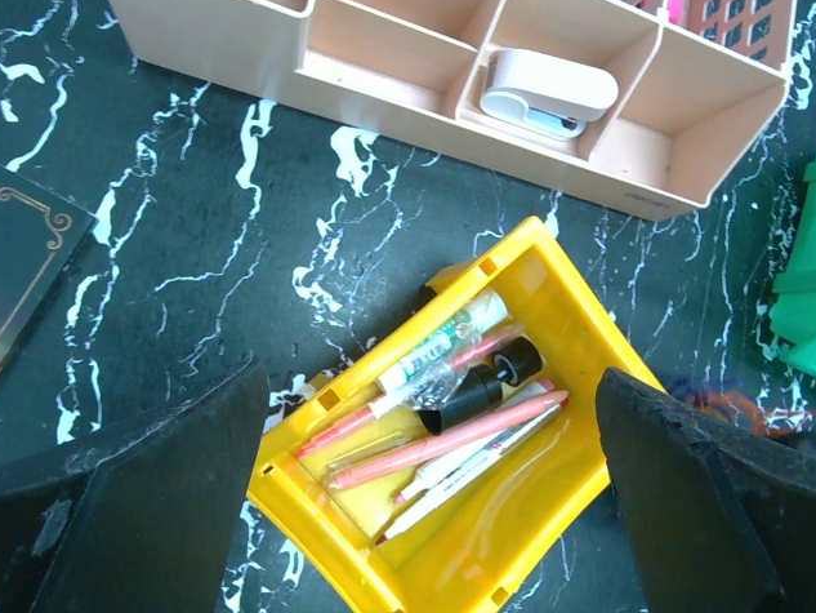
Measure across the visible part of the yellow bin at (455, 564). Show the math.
Actual size ~ 18.0 cm
Edge pixels: (324, 575), (606, 312)
Size in the image = sqrt((606 - 324)**2 + (575 - 312)**2) = 386 px
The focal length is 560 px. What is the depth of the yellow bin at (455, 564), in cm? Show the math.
Depth = focal length * actual size / size in the image = 560 * 18.0 / 386 = 26.1 cm
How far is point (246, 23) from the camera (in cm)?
22.9
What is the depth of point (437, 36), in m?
0.262
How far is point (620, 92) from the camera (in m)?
0.287
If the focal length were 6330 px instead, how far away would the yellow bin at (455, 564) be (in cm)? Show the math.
Depth = focal length * actual size / size in the image = 6330 * 18.0 / 386 = 295.2 cm
